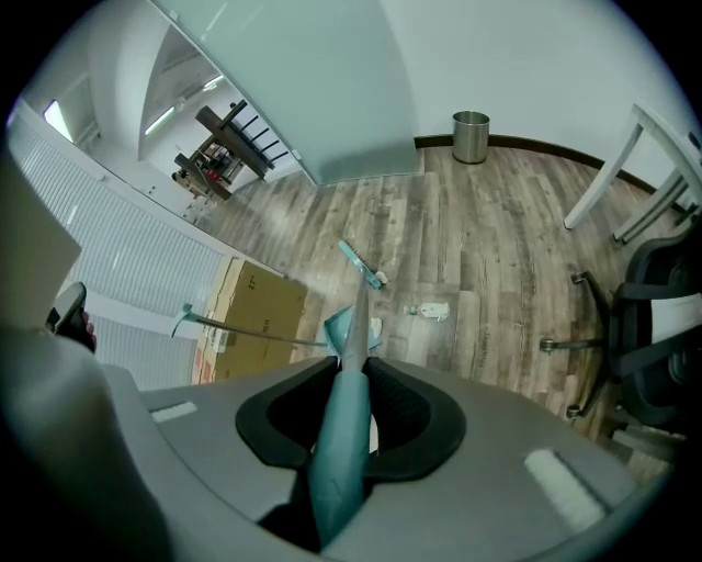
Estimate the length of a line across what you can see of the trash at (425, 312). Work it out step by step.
Physical span ≈ 19.9 cm
Endpoints: (404, 312), (449, 312)
Apparent span = 449 - 404 = 45 px
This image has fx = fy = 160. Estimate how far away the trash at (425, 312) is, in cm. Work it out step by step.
Depth = focal length * physical span / apparent span = 160 * 19.9 / 45 = 70.8 cm
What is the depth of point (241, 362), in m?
0.614
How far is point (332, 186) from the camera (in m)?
1.292
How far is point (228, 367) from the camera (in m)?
0.553
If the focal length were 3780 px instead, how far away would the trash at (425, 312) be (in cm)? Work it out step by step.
Depth = focal length * physical span / apparent span = 3780 * 19.9 / 45 = 1671.6 cm
